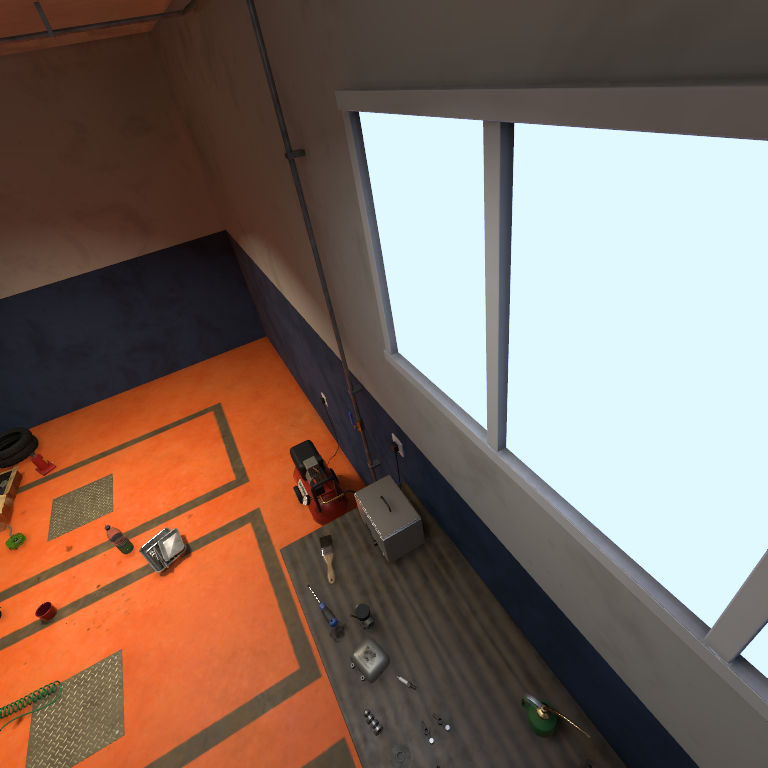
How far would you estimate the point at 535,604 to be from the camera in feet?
4.334

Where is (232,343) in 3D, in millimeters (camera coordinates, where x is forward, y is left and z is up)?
(5108, 1774, 474)

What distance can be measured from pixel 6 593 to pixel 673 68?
4.262 meters

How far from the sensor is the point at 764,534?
1.817 ft

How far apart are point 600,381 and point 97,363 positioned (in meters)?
5.065

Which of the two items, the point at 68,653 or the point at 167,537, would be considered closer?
the point at 68,653

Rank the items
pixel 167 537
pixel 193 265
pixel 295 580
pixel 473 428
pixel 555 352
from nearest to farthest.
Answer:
1. pixel 555 352
2. pixel 473 428
3. pixel 295 580
4. pixel 167 537
5. pixel 193 265

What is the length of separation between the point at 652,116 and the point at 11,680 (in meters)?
3.799

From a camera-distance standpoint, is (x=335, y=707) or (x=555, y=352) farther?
(x=335, y=707)

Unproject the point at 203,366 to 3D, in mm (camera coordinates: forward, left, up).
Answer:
(4950, 2048, 199)

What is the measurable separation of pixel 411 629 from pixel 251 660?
136.2 centimetres

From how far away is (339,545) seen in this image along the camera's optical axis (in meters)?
1.886

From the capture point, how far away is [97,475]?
3807mm

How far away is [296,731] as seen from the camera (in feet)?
7.025

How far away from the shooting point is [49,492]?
3734 mm

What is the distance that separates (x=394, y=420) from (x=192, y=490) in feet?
7.816

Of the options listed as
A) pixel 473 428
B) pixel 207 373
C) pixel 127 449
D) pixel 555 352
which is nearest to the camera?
pixel 555 352

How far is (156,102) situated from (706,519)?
4.697m

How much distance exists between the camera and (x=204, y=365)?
4.964 meters

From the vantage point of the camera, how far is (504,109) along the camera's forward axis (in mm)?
603

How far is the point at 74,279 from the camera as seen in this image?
4067 millimetres

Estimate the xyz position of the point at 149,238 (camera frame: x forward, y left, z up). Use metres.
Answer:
(4.188, 2.251, 1.397)
